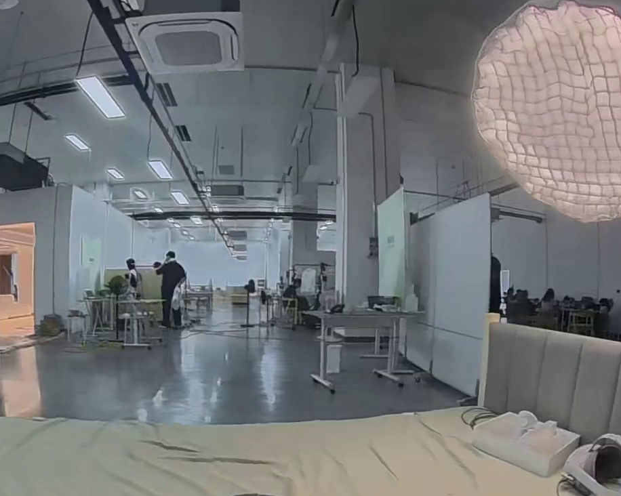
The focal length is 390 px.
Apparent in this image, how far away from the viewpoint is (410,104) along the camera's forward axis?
24.651 feet

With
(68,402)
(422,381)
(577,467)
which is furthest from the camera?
(422,381)

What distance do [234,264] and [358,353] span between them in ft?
11.410

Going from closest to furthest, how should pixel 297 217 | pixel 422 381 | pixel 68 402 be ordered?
pixel 68 402 → pixel 422 381 → pixel 297 217

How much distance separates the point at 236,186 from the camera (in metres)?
8.197

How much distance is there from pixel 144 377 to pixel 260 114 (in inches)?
247.91

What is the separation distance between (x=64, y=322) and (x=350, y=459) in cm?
682.6

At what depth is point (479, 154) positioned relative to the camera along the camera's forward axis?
7753 millimetres

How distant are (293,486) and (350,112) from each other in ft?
18.165

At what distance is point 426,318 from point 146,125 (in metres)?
6.230

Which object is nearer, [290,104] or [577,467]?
[577,467]

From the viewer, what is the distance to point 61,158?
6828mm

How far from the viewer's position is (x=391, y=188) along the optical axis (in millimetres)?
6824

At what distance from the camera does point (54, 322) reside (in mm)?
5896

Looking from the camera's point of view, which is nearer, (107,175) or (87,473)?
(87,473)

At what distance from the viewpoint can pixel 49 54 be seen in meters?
4.920

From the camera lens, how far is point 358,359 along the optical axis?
16.227 ft

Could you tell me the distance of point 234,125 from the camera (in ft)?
27.444

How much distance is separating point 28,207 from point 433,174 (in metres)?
8.031

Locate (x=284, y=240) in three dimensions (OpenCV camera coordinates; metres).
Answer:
(-0.535, -0.168, 8.012)

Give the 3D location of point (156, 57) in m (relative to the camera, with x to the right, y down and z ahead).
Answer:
(-1.456, -1.988, 3.447)

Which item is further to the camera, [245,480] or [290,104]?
[290,104]

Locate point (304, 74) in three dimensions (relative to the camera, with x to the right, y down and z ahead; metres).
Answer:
(-0.063, -3.358, 7.078)
